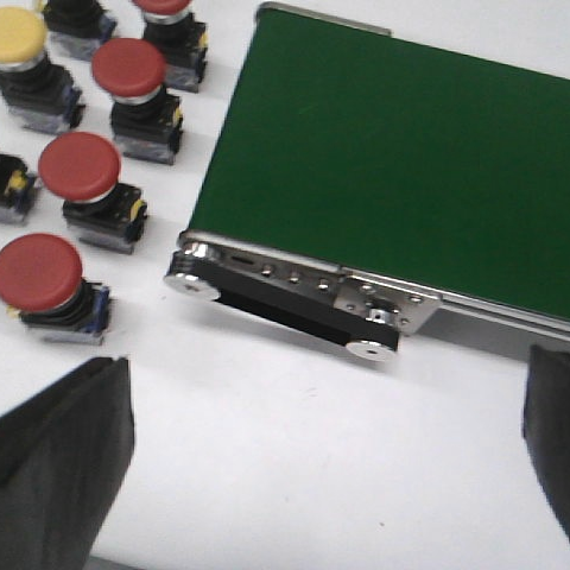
If a plan requires the yellow button at (x=7, y=35) to be left of the gripper in the camera view, is that requirement met?
1) no
2) yes
2
In a horizontally flipped copy of this photo, is the yellow button at (x=7, y=35) to the left or right of the red button at (x=128, y=65)?
1) right
2) left
1
